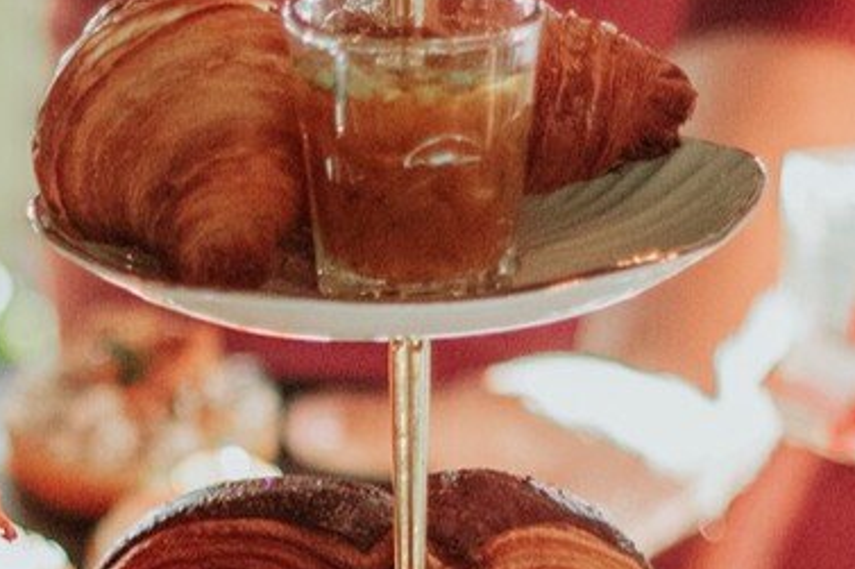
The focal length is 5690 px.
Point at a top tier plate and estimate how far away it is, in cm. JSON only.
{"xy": [540, 286], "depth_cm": 113.4}
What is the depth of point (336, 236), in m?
1.152
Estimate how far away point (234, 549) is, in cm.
124.5
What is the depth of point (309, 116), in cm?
114.8
